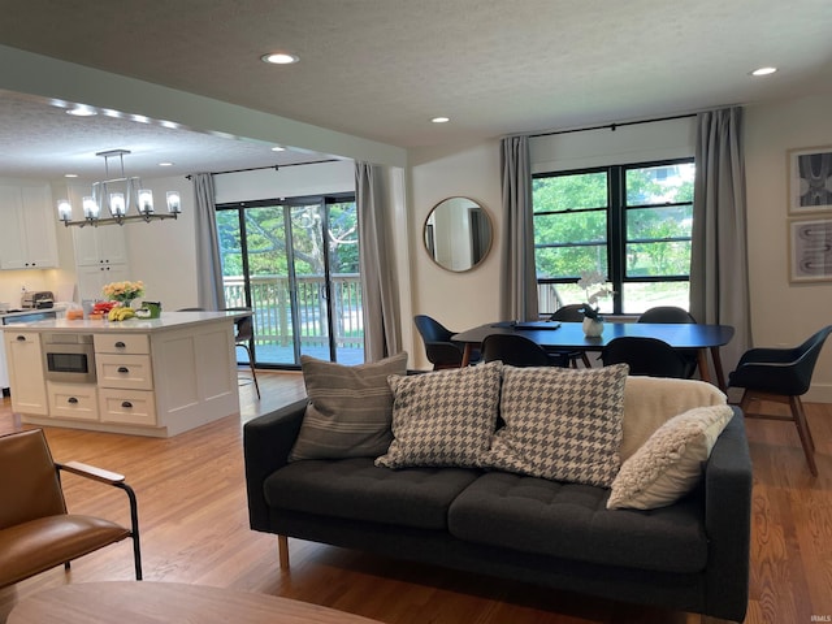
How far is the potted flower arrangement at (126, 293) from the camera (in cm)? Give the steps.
Edges: (103, 293), (144, 293)
Actual size ≈ 36.5 cm
Apparent size = 144 - 103 = 41 px
Focal length ≈ 640 px
Distance = focal length * actual size / apparent size = 640 * 36.5 / 41 = 569.8 cm
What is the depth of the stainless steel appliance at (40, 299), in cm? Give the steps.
Edges: (20, 300), (54, 299)
Actual size ≈ 38.6 cm
Apparent size = sqrt((54 - 20)^2 + (300 - 299)^2) = 34 px
Distance = focal length * actual size / apparent size = 640 * 38.6 / 34 = 726.6 cm
